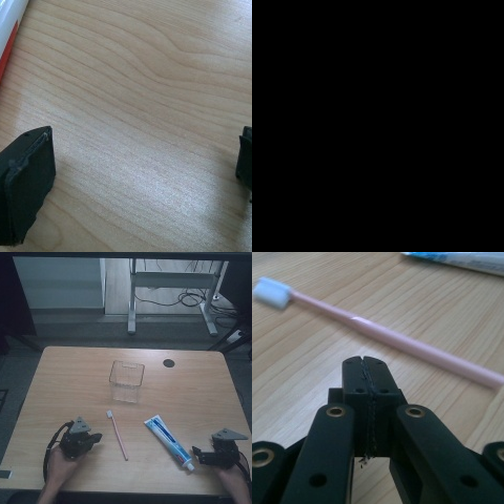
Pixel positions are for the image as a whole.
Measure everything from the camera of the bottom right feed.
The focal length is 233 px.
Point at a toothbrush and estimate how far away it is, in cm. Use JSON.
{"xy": [388, 336], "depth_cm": 17.1}
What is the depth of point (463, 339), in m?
0.182
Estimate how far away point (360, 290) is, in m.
0.193
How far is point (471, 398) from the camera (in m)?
0.157
